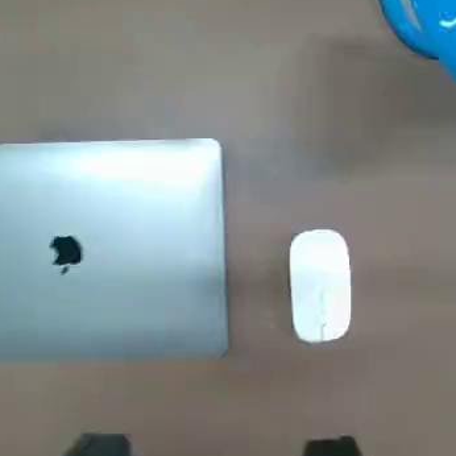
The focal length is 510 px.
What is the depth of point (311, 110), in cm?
48.3
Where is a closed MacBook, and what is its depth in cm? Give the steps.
Pixel: (61, 251)
Endpoints: (60, 144), (65, 356)
Size in the image = sqrt((65 - 60)^2 + (356 - 144)^2) = 212 px
True size: about 20.7 cm
Distance from the camera = focal length * true size / size in the image = 510 * 20.7 / 212 = 49.8 cm
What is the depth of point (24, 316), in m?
0.504
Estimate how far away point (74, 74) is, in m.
0.471
